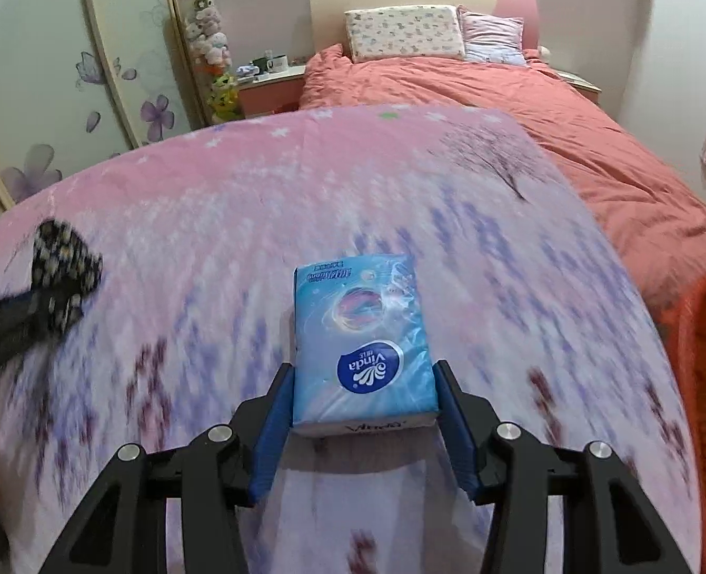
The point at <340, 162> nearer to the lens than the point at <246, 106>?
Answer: yes
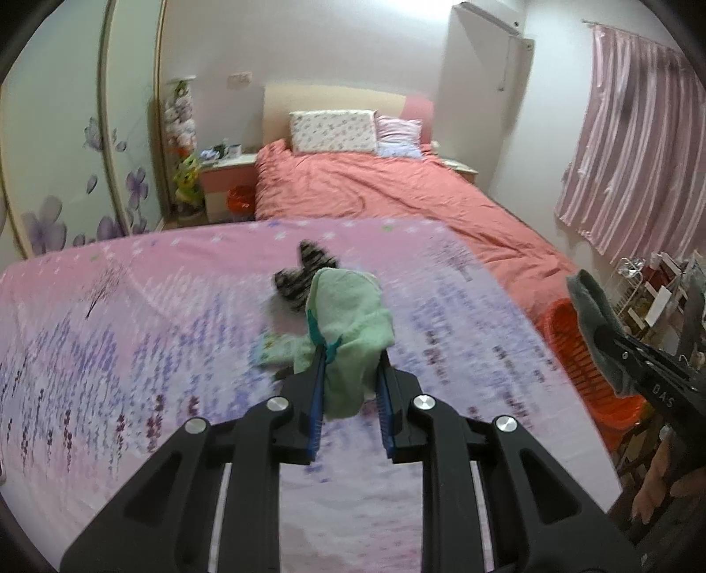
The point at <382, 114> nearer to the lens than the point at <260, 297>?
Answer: no
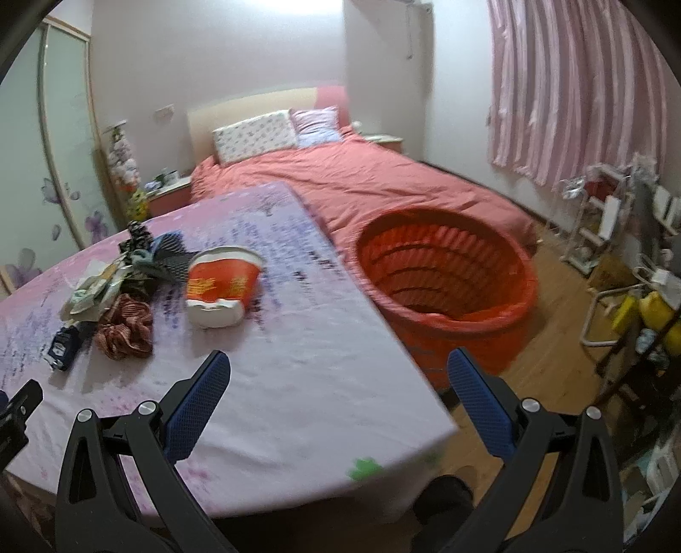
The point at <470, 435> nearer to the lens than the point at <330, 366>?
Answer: no
